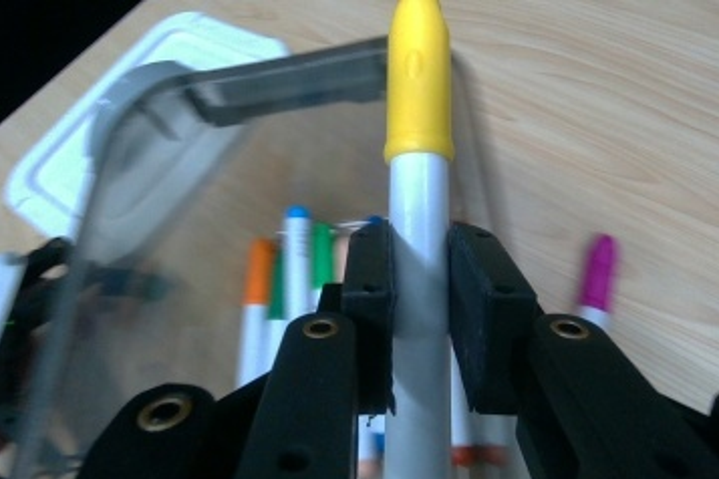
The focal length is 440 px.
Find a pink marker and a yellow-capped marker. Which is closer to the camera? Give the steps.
Pink marker: pixel (601, 270), depth: about 24.0 cm
Yellow-capped marker: pixel (419, 47), depth: about 12.3 cm
Comparison: 12.3 < 24.0
Answer: yellow-capped marker
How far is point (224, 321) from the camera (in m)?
0.29
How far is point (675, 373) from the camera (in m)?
0.23
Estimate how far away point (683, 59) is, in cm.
30.5
